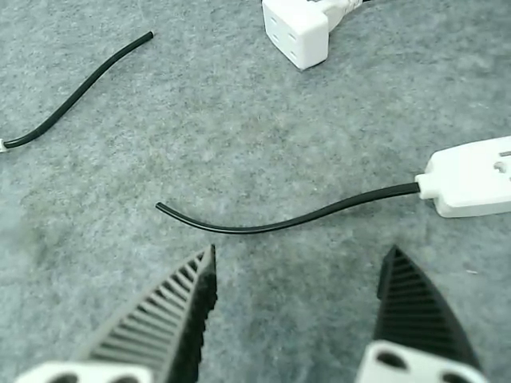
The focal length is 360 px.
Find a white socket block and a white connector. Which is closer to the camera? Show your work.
White socket block: pixel (299, 33), depth ≈ 20.1 cm
White connector: pixel (471, 183), depth ≈ 15.4 cm
Depths: 15.4 < 20.1
Answer: white connector
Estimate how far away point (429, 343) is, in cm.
7.4
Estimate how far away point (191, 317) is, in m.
0.092
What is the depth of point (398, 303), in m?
0.088
